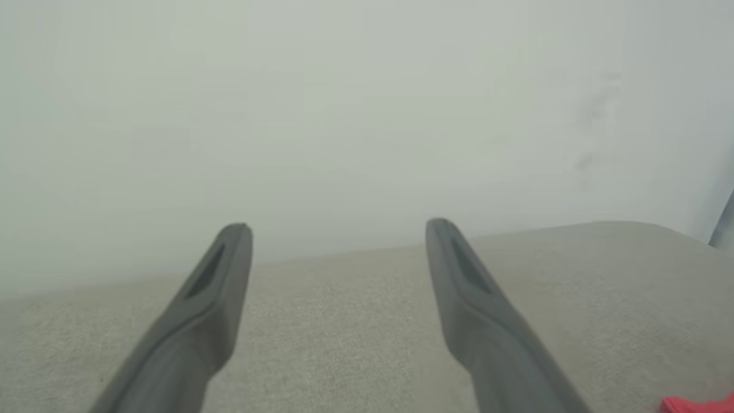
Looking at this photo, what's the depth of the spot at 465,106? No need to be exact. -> Approximately 63 cm.
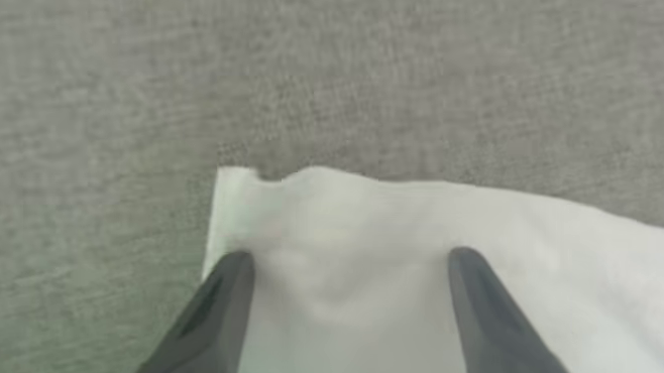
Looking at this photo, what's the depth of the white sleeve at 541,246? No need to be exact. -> Approximately 12 cm.
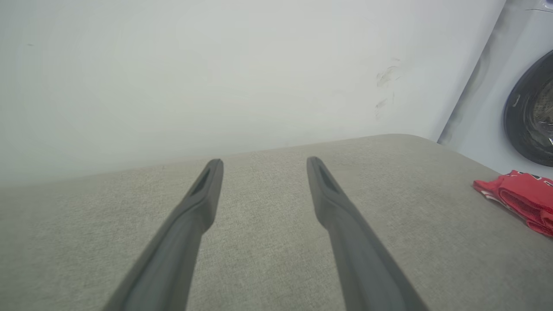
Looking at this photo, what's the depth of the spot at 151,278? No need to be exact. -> Approximately 6 cm.
